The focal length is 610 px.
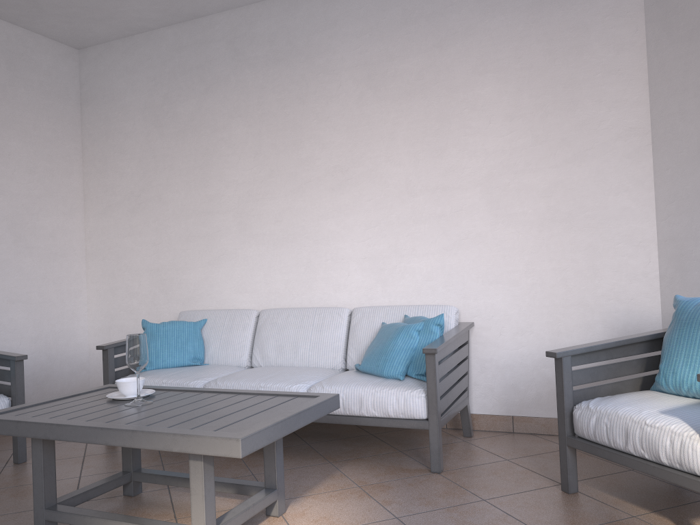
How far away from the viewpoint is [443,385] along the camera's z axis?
9.83 feet

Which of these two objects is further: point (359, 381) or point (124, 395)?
point (359, 381)

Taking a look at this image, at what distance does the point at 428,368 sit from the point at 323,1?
258cm

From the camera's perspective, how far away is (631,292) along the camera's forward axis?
10.7ft

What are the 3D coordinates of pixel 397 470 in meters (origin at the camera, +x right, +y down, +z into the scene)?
(0.23, 1.01, 2.95)

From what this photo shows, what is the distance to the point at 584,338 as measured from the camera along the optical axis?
3374mm

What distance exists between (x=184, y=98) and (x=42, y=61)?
1.18m

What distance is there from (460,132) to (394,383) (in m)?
1.59

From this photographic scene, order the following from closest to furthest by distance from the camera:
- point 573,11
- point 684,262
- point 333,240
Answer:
point 684,262 < point 573,11 < point 333,240

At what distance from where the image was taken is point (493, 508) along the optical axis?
243cm

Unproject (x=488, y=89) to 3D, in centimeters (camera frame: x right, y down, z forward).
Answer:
(82, -102, 359)

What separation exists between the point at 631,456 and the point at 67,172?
4.40 m

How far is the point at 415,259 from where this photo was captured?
377cm

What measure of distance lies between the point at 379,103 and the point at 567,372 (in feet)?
6.94

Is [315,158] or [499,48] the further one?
[315,158]

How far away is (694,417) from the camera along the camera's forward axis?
212 cm

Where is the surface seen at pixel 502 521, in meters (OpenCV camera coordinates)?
(0.58, 0.98, 2.29)

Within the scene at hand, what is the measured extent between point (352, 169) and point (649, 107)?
175cm

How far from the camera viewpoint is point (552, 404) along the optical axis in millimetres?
3443

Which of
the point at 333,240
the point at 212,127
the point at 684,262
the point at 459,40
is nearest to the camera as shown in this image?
the point at 684,262

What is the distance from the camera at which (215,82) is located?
4399 millimetres

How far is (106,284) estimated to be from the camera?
482cm
